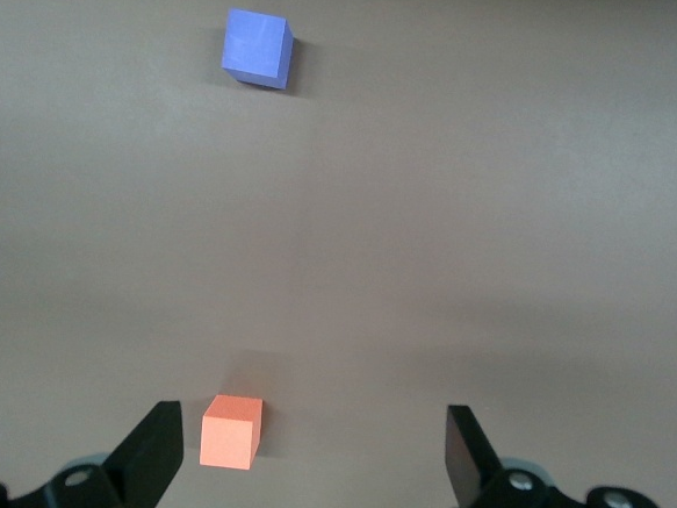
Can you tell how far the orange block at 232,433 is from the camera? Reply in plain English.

Seen from the camera, the orange block at 232,433 lies at a depth of 53.5 centimeters.

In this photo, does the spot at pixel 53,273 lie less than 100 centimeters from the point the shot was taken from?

Yes.

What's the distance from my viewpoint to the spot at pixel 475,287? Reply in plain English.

The distance from the camera to the spot at pixel 475,287 is 55.8 centimeters.

